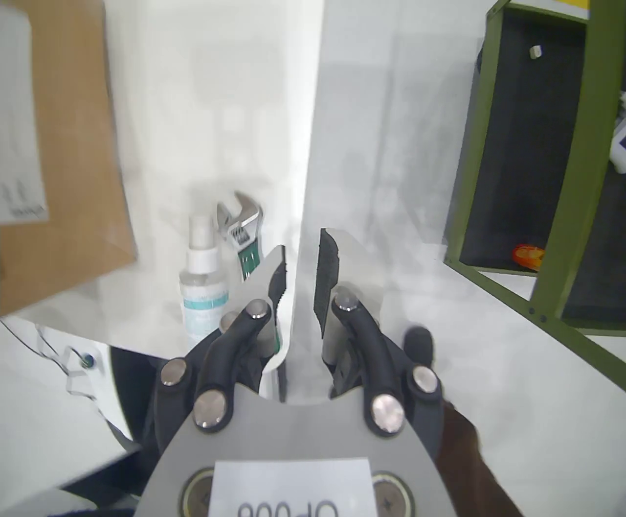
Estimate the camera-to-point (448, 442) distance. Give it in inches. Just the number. 20.2
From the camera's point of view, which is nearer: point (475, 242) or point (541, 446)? point (475, 242)
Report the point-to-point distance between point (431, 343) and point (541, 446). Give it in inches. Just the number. 33.0
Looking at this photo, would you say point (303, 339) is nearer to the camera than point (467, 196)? no
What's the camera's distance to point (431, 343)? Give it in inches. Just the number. 32.5
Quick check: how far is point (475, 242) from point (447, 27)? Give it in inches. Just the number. 24.2
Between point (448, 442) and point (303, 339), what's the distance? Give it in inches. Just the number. 20.4
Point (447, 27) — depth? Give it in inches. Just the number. 23.9
